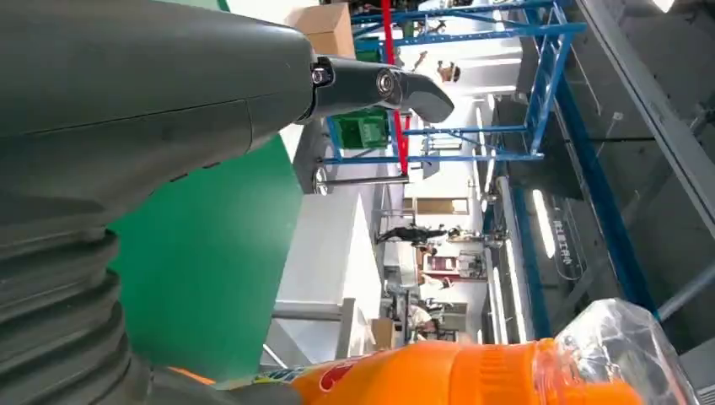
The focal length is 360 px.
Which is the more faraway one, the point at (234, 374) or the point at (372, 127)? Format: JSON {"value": "point at (372, 127)"}
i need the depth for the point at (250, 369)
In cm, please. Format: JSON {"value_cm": 65.7}
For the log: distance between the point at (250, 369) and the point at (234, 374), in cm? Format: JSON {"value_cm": 5.3}
